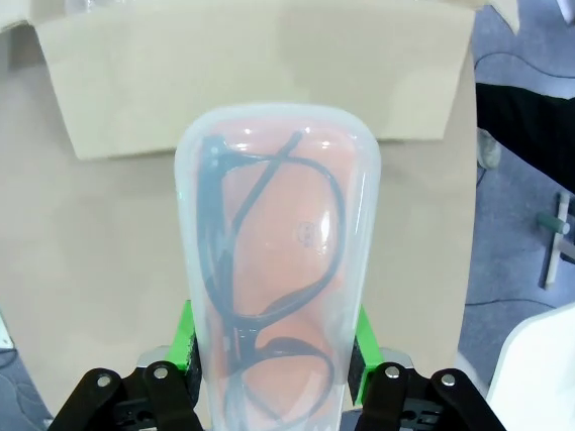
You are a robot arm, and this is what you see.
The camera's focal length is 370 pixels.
Q: Please estimate how far the pink case at (277, 274) lies from the spot at pixel (567, 88). Give it in cm.
A: 197.6 cm.
Q: Would you say the spot at pixel (338, 1) sits under 30 cm away from the camera?
A: Yes.
Q: How much more distant from the viewpoint is the spot at pixel (515, 222) than the pink case at (277, 274) (cm)?
A: 126.3 cm.
Q: what is distance of the spot at pixel (252, 375) to the camera
Give it in cm.
A: 12.1 cm.
Q: How far into the scene is the spot at pixel (567, 88), counting from the camera (cm)?
A: 135.0 cm.
Q: Any idea how far the spot at pixel (515, 222) is from the spot at pixel (115, 273) (cm)?
A: 155.3 cm.
